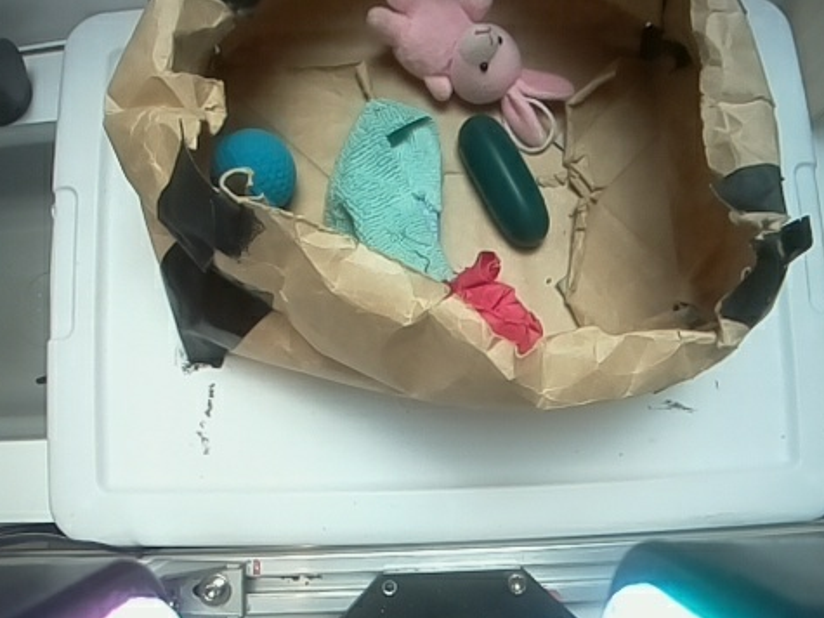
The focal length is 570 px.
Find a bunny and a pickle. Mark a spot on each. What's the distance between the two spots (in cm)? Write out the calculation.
Bunny: pixel (458, 42), depth ≈ 27.3 cm
Pickle: pixel (502, 177), depth ≈ 28.3 cm
Offset across the image ≈ 6.8 cm
Depth offset = 28.3 − 27.3 = 1.0 cm
Distance = √(offset across the image² + depth offset²) = √(6.8² + 1.0²) = 6.9 cm
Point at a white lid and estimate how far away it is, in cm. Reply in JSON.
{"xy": [439, 453], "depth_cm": 28.9}
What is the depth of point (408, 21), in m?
0.277
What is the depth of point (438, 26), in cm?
27.5
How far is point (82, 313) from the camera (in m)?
0.295
